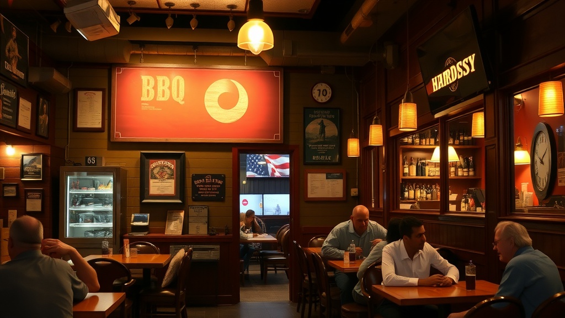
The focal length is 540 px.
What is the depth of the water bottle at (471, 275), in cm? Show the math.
Edges: (470, 260), (470, 290)
Actual size: about 22.4 cm
Size in pixels = 290 - 260 = 30 px
Distance = focal length * actual size / size in pixels = 540 * 22.4 / 30 = 403.2 cm
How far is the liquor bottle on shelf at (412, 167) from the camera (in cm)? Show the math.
Edges: (412, 156), (412, 176)
Actual size: about 25.4 cm
Size in pixels = 176 - 156 = 20 px
Distance = focal length * actual size / size in pixels = 540 * 25.4 / 20 = 685.8 cm
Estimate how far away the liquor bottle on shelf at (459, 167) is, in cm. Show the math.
Edges: (460, 155), (460, 176)
Actual size: about 22.3 cm
Size in pixels = 176 - 155 = 21 px
Distance = focal length * actual size / size in pixels = 540 * 22.3 / 21 = 573.4 cm
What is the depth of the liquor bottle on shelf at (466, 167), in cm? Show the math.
Edges: (465, 156), (465, 176)
Actual size: about 21.0 cm
Size in pixels = 176 - 156 = 20 px
Distance = focal length * actual size / size in pixels = 540 * 21.0 / 20 = 567.0 cm
